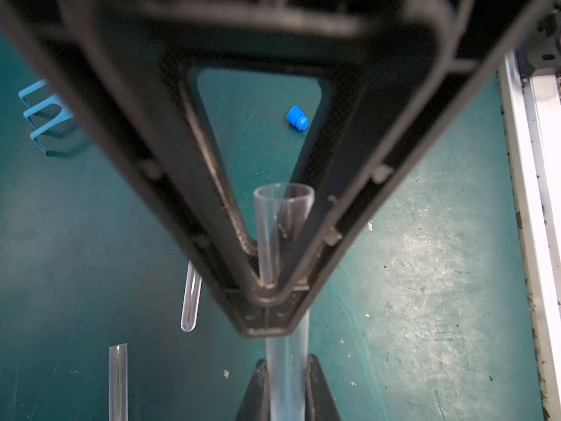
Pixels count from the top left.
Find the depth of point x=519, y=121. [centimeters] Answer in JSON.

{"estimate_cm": 22.5}

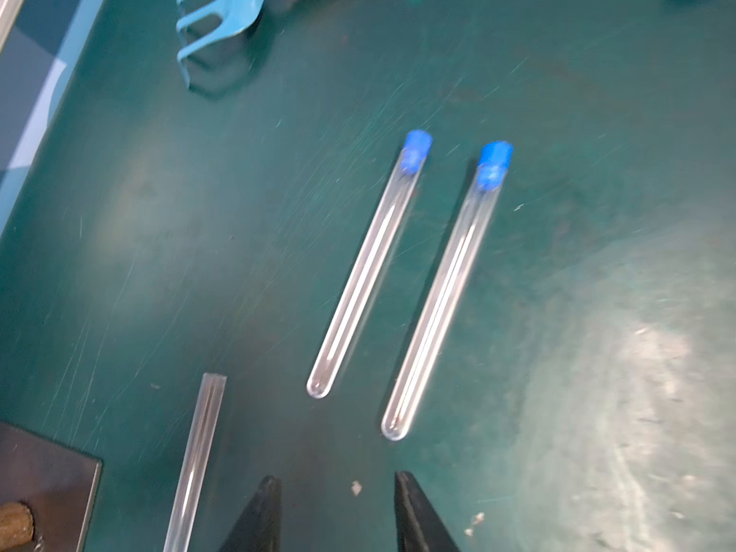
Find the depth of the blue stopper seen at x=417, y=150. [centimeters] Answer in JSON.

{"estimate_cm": 20.3}

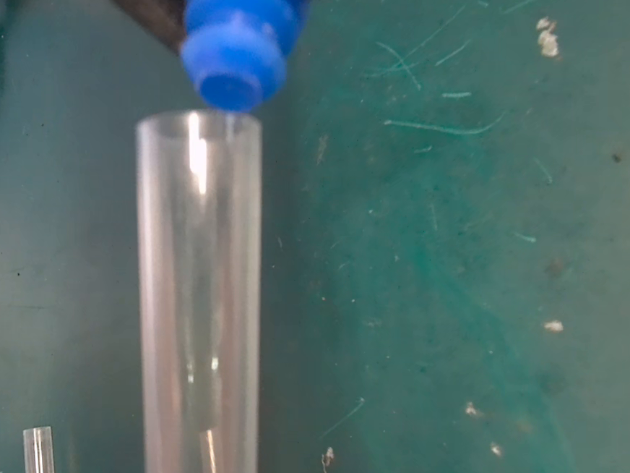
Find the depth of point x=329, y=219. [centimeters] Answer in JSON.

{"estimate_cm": 18.6}

